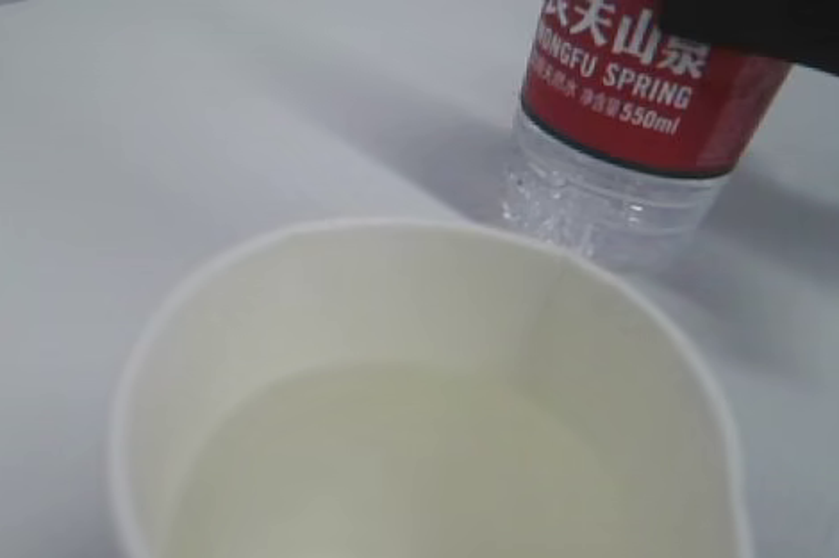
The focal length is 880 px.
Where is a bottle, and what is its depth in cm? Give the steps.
Pixel: (657, 138)
Endpoints: (524, 85), (725, 181)
Apparent size = sqrt((725 - 524)^2 + (181 - 85)^2) = 223 px
True size ≈ 6.1 cm
Distance = focal length * true size / apparent size = 880 * 6.1 / 223 = 24.1 cm
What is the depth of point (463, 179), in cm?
30.7
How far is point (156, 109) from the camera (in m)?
0.326
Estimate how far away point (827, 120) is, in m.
0.379
